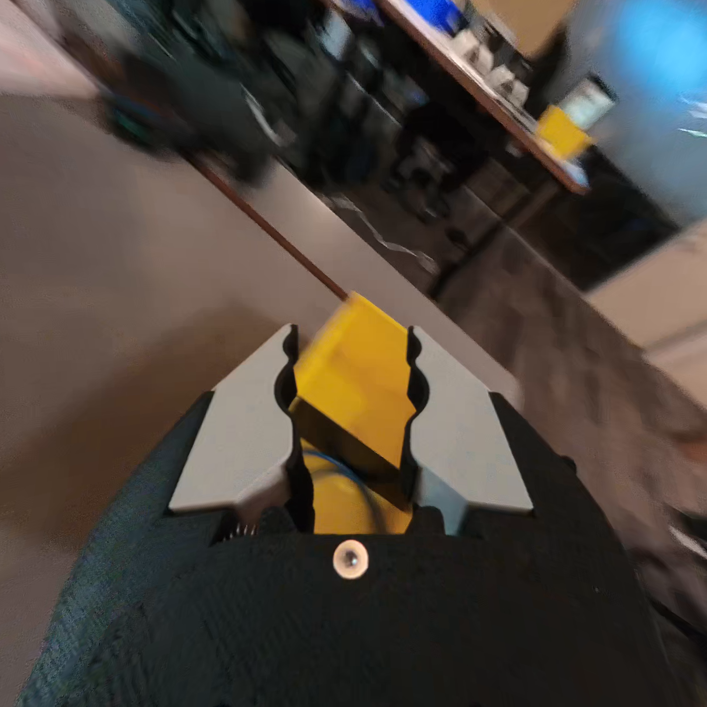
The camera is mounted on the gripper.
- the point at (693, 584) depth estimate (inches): 65.9
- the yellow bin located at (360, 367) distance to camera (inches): 16.7
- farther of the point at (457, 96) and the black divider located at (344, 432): point at (457, 96)
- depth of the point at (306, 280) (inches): 18.4
